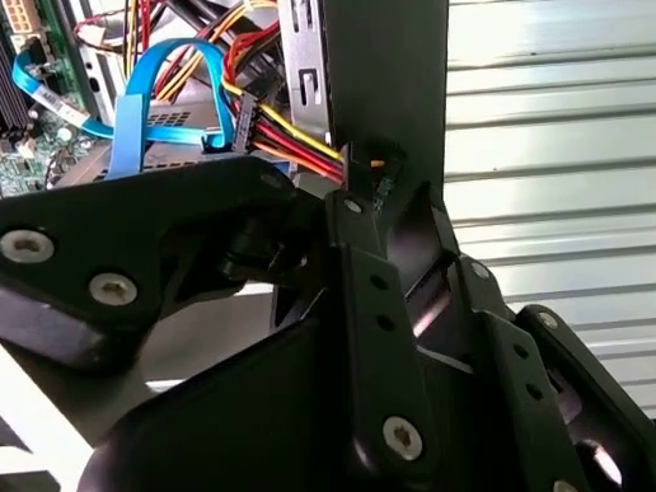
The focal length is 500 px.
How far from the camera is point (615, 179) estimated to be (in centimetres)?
36.2

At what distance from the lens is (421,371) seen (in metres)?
0.08

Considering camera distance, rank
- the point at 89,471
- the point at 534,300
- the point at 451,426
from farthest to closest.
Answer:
1. the point at 534,300
2. the point at 451,426
3. the point at 89,471

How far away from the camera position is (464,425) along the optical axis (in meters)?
0.08

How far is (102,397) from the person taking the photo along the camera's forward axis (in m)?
0.07

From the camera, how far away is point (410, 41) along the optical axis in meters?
0.14

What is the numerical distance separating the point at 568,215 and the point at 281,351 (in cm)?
35.8

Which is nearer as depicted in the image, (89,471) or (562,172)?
(89,471)

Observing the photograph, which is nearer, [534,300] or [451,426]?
[451,426]

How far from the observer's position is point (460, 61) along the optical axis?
0.31m

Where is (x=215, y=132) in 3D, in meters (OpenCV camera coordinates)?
(-0.054, -0.055, 0.243)

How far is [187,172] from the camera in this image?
99 mm

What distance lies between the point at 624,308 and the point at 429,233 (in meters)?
0.37

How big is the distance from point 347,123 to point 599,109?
257mm

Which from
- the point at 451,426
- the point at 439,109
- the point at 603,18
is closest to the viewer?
the point at 451,426

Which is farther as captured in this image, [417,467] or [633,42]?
[633,42]

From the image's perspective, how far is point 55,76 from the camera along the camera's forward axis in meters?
0.30

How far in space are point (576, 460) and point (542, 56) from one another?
29.9cm

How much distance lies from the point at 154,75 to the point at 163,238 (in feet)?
0.28

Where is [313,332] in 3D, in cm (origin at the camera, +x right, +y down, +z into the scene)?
(-0.2, 1.5, 8.7)

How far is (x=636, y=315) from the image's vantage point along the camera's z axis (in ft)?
1.43

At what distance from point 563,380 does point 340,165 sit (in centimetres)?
8.7

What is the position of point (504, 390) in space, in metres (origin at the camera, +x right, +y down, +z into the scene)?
(0.030, 0.025, 0.085)
